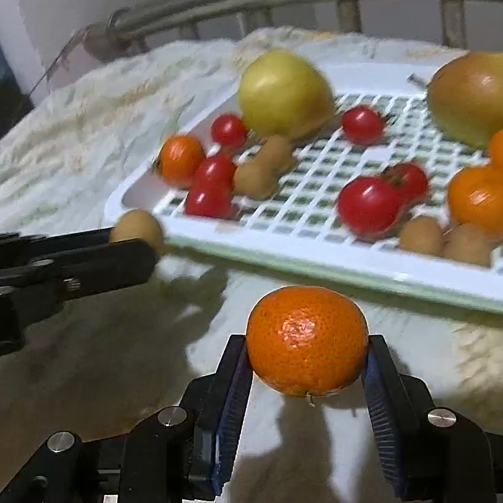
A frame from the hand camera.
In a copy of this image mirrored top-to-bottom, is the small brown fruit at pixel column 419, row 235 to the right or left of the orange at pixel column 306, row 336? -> Right.
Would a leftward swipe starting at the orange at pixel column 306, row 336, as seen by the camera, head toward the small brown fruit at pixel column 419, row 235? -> No.
